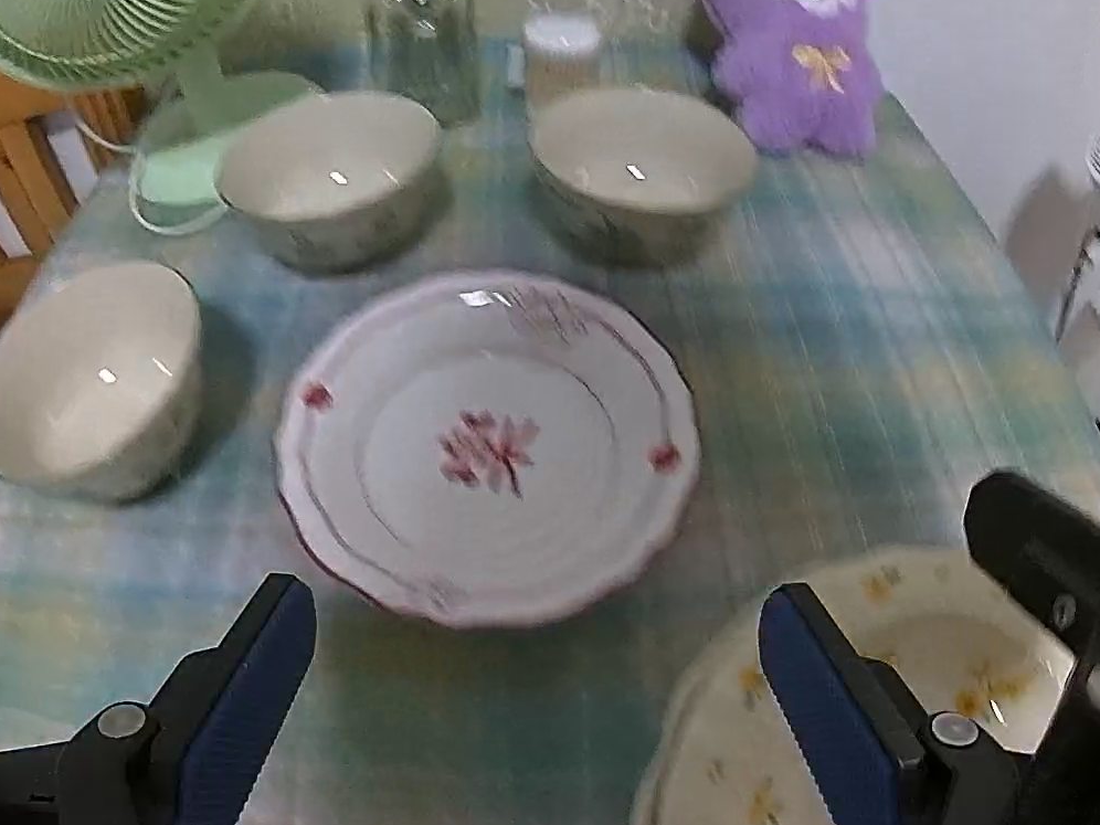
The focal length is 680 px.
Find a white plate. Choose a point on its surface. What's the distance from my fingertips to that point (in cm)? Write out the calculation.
Where the fingertips would meet: pixel (532, 577), depth ≈ 13.1 cm
White plate: pixel (485, 451), depth ≈ 30.0 cm
Forward = object depth − fingertip depth = 30.0 − 13.1 = 16.9 cm
Right of the fingertips ≈ -2.1 cm
Down from the fingertips ≈ -1.2 cm
Total distance = √(forward² + right² + down²) = √(16.9² + (-2.1)² + (-1.2)²) = 17.1 cm
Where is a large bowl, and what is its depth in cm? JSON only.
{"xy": [86, 391], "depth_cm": 28.4}
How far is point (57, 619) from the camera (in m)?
0.25
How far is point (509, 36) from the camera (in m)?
0.54
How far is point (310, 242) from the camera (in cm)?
31.9
